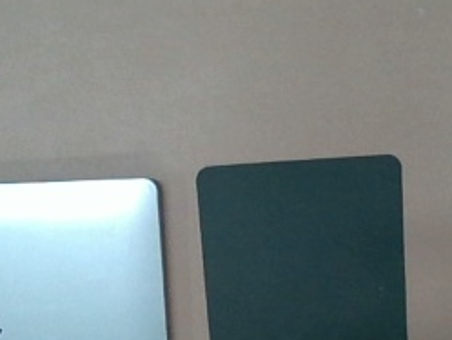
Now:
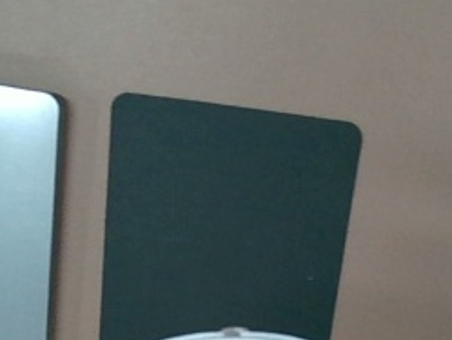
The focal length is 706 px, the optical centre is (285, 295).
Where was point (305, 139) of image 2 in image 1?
[356, 175]
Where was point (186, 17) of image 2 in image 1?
[245, 99]
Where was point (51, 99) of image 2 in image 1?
[149, 182]
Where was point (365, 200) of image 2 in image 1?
[414, 215]
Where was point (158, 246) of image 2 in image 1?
[251, 286]
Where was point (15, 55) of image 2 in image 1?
[114, 155]
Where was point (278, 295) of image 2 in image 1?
[357, 308]
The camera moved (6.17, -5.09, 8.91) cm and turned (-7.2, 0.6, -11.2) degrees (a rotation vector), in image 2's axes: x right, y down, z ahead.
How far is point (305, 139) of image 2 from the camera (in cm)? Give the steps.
In image 1: (356, 175)
Lens distortion: small
With the camera's turn undone = (356, 175) rotated by (7.2, -0.6, 11.2) degrees = (382, 98)
Disparity in x = 382 - 305 = 77 px
Pixels from centre = 382 - 285 = 97 px
Depth = (focal length · move right - pixels from centre · move ahead) / disparity = (706 · 6.17 - 97 · 8.91) / 77 = (4356.02 - 864.27) / 77 = 3491.75 / 77 = 45.3 cm
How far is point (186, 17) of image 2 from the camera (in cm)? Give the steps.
In image 1: (245, 99)
Lens distortion: small
With the camera's turn undone = (245, 99) rotated by (7.2, -0.6, 11.2) degrees = (285, -5)
Disparity in x = 285 - 186 = 99 px
Pixels from centre = 285 - 285 = 0 px
Depth = (focal length · move right - pixels from centre · move ahead) / disparity = (706 · 6.17 - 0 · 8.91) / 99 = (4356.02 - 0) / 99 = 4356.02 / 99 = 44.0 cm
